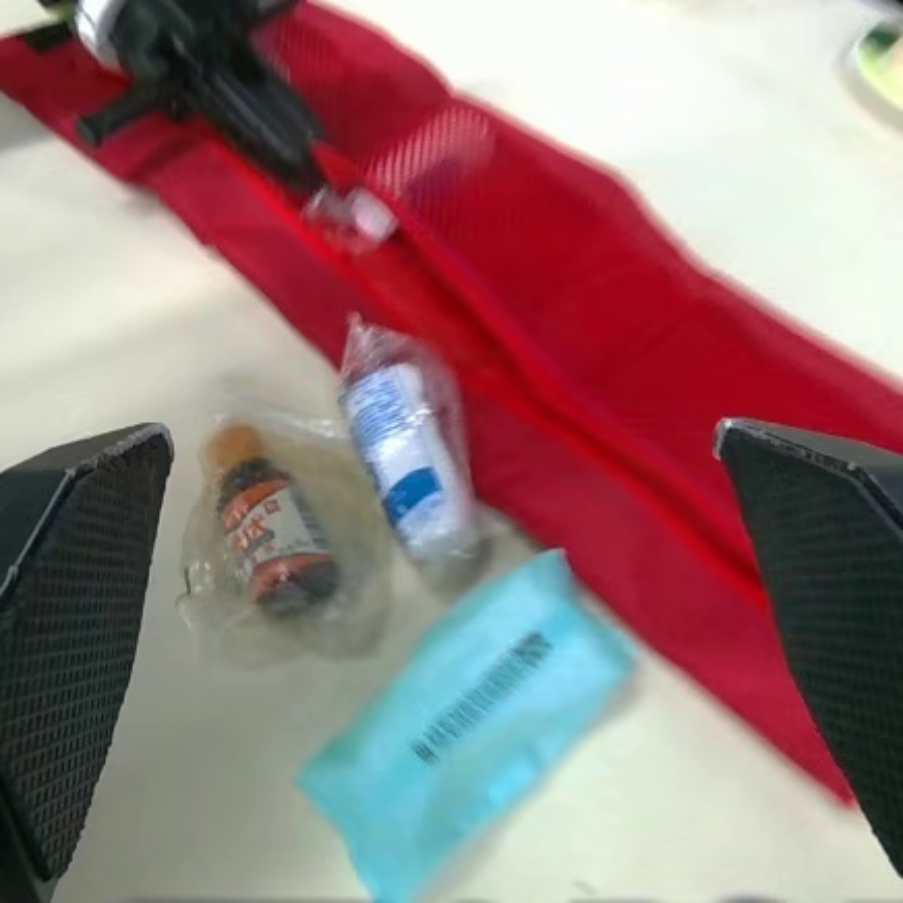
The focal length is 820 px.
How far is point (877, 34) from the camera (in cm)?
50.0
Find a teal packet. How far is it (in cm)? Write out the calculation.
Location: (518, 670)
Edge pixels: (343, 836), (585, 612)
Apparent span = sqrt((585 - 343)**2 + (836 - 612)**2) = 330 px
Actual span ~ 8.6 cm
Distance = focal length * actual span / apparent span = 820 * 8.6 / 330 = 21.4 cm
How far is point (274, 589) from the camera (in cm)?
23.2
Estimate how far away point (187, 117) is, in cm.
36.1
